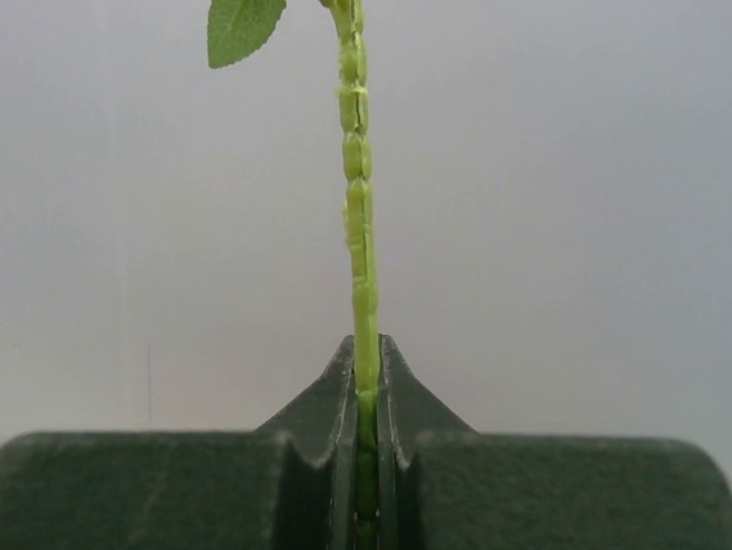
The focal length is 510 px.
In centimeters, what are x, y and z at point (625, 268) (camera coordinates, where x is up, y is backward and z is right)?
(0.5, -42.3, 22.0)

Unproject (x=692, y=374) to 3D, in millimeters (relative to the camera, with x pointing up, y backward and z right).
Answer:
(-86, -430, 284)

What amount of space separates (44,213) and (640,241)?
627 mm

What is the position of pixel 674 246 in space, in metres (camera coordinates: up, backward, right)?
(0.023, -0.408, 0.253)

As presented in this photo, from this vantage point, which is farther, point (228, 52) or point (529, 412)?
point (529, 412)

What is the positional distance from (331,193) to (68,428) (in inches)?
20.04

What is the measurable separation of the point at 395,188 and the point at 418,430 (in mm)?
398

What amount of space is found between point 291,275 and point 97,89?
0.28 m

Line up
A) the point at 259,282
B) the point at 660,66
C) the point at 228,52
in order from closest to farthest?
the point at 228,52, the point at 660,66, the point at 259,282

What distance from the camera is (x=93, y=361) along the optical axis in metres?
0.63

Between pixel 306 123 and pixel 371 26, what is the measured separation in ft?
0.33

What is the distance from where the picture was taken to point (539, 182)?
1.400ft

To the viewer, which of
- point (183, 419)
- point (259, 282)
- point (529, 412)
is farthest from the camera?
point (183, 419)

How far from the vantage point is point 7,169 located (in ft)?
1.92

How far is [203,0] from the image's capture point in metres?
0.47

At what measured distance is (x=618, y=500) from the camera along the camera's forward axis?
0.101 ft

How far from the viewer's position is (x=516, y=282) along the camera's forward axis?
0.45 metres

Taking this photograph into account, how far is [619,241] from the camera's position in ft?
1.38

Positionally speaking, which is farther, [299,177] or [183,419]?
[183,419]

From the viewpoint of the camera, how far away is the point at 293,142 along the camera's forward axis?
0.48 metres

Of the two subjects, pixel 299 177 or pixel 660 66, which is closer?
pixel 660 66

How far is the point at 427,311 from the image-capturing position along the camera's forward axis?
48.6 cm

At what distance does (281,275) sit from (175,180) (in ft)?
0.48
